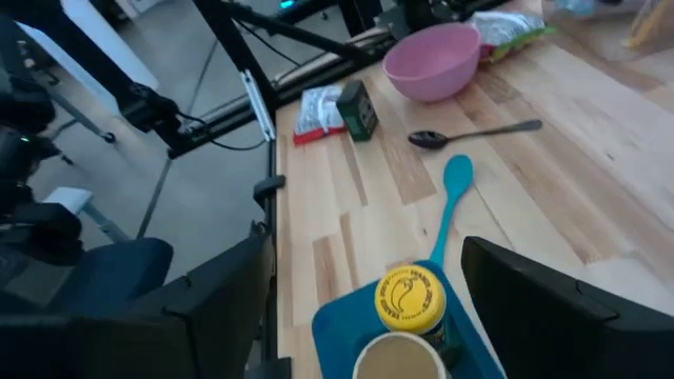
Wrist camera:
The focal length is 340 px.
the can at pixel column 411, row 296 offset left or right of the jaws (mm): 41 right
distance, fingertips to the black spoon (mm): 397
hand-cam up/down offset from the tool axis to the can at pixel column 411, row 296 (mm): 96 down
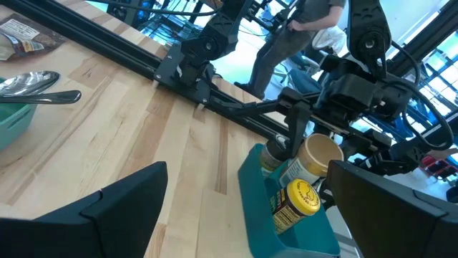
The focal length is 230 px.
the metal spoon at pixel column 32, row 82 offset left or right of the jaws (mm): 223 left
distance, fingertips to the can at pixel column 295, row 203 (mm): 221
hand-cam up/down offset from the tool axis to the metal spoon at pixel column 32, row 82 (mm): 20 up
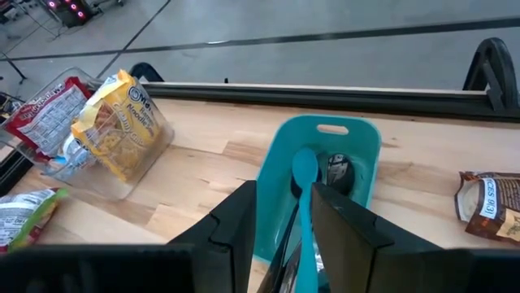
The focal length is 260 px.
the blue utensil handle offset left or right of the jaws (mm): 23 right
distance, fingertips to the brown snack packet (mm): 196
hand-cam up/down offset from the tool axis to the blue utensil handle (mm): 93 down
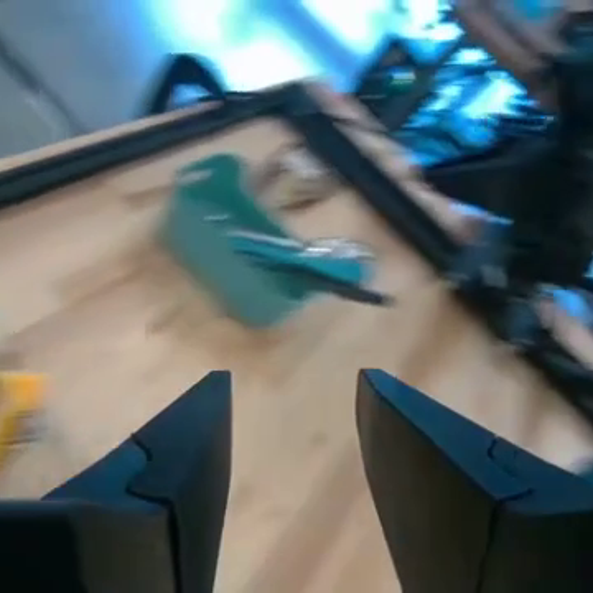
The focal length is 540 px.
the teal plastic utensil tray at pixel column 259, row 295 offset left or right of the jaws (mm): 7 left
